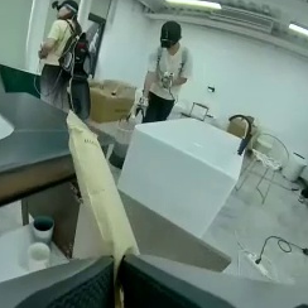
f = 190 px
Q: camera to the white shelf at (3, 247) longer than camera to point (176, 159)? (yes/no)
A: No
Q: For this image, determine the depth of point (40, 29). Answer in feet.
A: 8.7 feet
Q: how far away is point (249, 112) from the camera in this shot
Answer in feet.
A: 14.9 feet
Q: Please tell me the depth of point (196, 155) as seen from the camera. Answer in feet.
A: 3.8 feet
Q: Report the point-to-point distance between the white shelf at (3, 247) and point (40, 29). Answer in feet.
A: 11.9 feet
